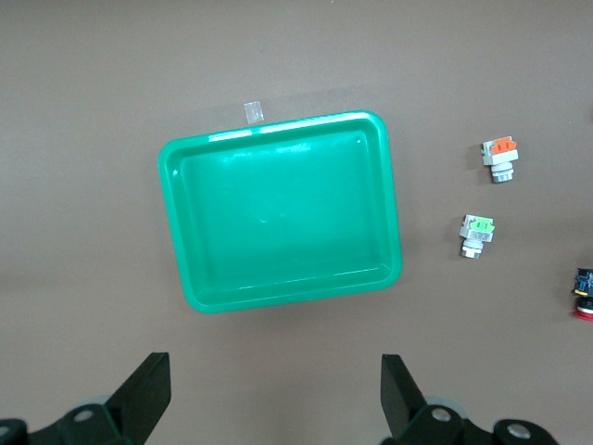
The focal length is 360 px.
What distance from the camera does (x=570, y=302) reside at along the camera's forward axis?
0.580 metres

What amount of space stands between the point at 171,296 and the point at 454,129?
51.2 centimetres

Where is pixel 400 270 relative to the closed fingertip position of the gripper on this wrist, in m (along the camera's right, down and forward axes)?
(0.163, 0.004, 0.378)

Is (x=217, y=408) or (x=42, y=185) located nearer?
(x=42, y=185)

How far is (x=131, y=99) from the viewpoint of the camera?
529 millimetres

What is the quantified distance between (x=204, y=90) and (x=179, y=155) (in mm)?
102

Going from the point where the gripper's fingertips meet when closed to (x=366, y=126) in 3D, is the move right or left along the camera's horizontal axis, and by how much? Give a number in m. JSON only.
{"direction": "right", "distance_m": 0.107}

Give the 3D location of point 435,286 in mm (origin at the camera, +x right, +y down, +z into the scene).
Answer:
(219, 97, 577)

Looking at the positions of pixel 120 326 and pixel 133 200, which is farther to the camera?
pixel 120 326

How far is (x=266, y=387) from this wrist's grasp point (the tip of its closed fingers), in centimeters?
49.8

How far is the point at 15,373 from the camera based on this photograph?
2.012ft

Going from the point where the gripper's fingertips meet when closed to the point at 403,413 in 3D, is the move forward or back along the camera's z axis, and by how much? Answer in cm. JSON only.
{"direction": "back", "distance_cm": 4.7}

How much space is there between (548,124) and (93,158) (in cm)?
68.8

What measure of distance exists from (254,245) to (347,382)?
0.935 feet

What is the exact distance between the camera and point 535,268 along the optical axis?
570 millimetres

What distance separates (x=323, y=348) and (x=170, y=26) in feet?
1.791

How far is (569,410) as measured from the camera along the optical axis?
61.5 centimetres

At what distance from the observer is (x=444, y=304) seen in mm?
582

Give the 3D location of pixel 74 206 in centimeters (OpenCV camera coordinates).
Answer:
(-35.3, -3.2, 55.9)

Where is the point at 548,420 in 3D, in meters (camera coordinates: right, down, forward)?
(0.431, 0.336, 0.618)

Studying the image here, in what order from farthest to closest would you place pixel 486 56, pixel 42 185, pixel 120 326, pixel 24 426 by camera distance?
1. pixel 120 326
2. pixel 42 185
3. pixel 486 56
4. pixel 24 426

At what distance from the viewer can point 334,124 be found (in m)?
0.517

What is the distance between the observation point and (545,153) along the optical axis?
0.537 m

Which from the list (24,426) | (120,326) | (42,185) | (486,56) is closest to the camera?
(24,426)

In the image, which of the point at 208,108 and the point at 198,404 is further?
the point at 198,404

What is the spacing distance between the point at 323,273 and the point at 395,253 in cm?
11.6

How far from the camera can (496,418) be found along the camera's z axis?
61.6cm
